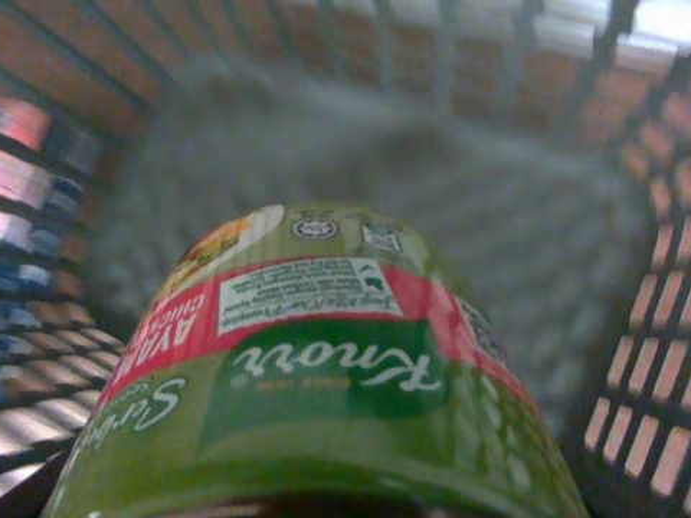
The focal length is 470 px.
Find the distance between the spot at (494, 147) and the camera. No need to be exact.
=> 12 inches, roughly.
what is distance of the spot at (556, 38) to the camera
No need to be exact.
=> Approximately 9 inches.
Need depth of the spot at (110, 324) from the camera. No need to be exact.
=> The depth is 12 inches.
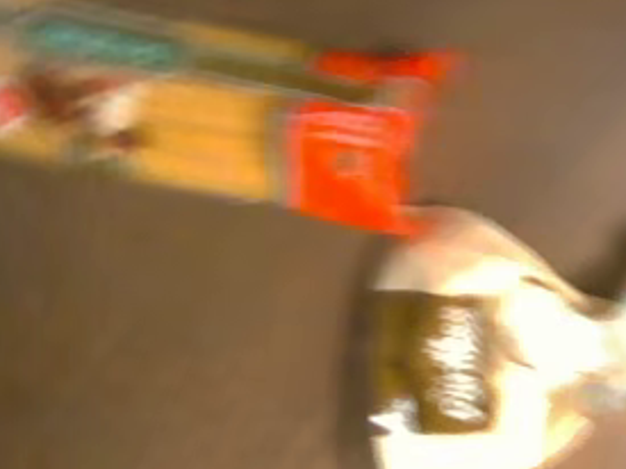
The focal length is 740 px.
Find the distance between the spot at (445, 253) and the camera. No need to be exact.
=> 13 inches, roughly.
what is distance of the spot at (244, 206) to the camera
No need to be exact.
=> Approximately 15 inches.
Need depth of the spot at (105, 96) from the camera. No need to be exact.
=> The depth is 13 inches.
